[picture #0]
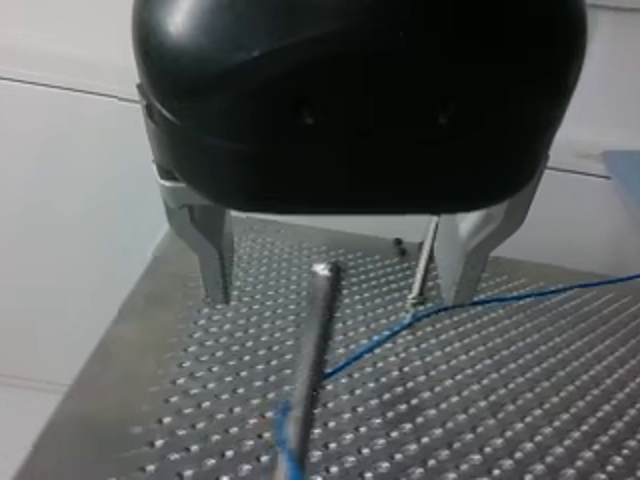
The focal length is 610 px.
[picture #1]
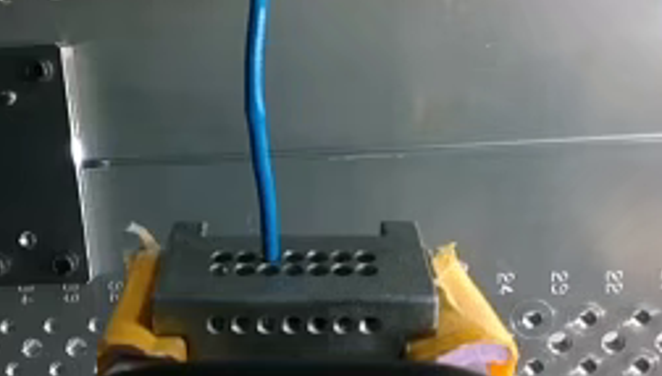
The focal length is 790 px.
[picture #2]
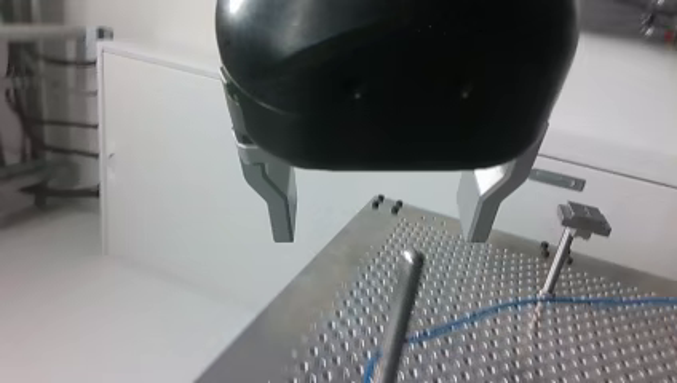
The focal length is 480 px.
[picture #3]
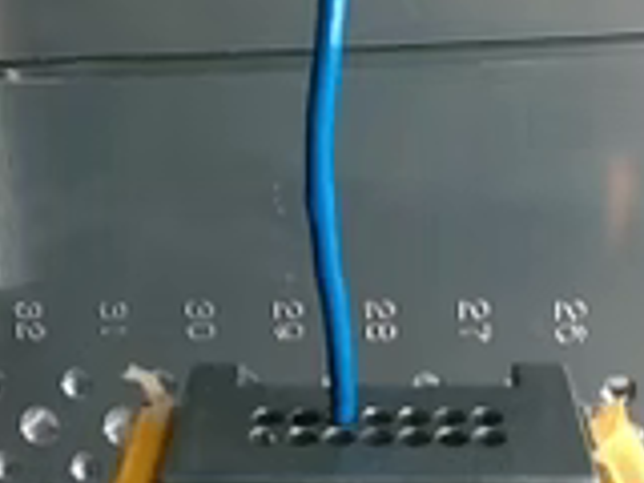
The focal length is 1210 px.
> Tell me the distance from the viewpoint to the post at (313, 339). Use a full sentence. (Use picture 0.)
From the look of it, the post at (313, 339) is 22.5 cm from the camera.
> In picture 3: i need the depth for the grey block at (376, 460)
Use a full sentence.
In camera coordinates, the grey block at (376, 460) has a depth of 11.1 cm.
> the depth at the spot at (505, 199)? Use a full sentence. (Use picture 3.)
From the look of it, the spot at (505, 199) is 24.4 cm from the camera.
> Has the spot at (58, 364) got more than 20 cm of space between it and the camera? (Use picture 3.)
Yep
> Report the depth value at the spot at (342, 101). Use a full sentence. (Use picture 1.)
The image puts the spot at (342, 101) at a depth of 30.5 cm.
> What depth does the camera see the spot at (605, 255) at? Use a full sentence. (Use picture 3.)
The spot at (605, 255) appears at a camera distance of 24.3 cm.
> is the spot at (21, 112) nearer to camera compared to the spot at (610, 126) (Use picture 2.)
Nope
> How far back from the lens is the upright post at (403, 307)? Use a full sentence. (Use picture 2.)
Seen from the camera, the upright post at (403, 307) lies at a depth of 24.6 cm.
